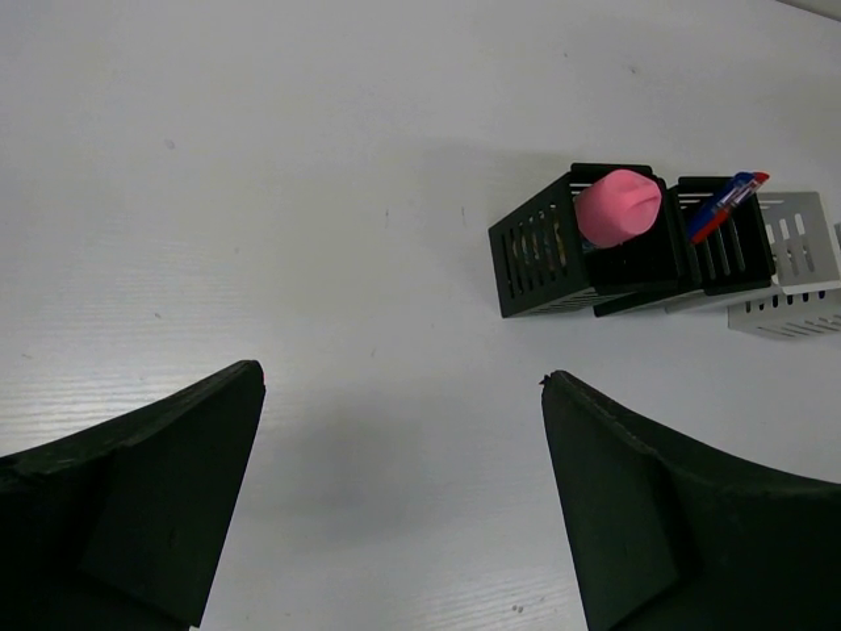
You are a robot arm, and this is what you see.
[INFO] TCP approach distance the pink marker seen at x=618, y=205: 0.163 m
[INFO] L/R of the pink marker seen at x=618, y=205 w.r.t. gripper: Right
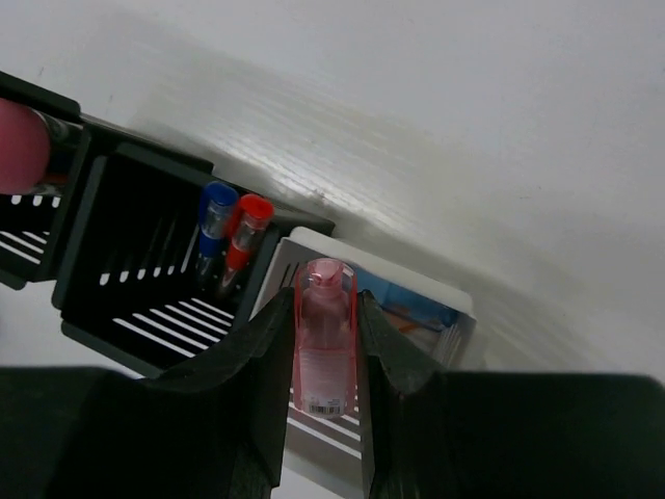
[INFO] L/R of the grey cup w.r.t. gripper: Right
